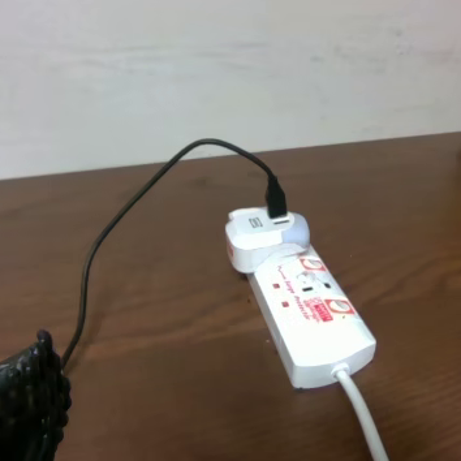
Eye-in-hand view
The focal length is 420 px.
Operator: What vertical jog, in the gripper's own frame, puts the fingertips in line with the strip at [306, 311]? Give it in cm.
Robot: down 11.5 centimetres
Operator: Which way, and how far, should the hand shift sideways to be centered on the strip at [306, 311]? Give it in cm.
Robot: right 3.0 centimetres
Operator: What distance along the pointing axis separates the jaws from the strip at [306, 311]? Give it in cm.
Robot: 18.3 centimetres
